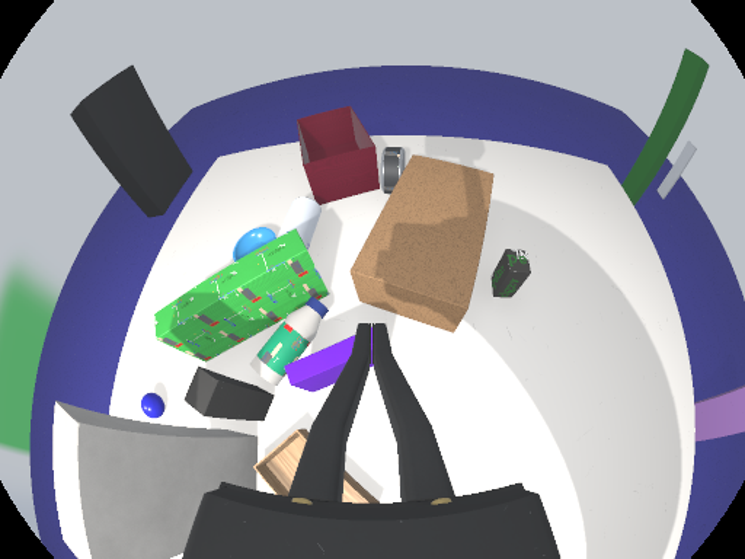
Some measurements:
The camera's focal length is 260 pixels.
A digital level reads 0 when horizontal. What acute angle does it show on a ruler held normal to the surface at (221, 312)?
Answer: 0°
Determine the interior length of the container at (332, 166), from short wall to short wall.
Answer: 7.7 inches
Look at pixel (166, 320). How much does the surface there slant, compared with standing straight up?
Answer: 89°
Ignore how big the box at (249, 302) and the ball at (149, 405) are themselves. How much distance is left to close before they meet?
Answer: 4.2 inches
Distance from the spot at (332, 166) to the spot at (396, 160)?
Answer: 4.1 inches
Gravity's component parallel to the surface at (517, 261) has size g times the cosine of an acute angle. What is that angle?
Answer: 89°
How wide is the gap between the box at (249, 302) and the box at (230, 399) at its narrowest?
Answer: 2.8 inches
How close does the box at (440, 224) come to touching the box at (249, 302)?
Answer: 1.8 inches
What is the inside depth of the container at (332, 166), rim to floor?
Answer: 3.7 inches
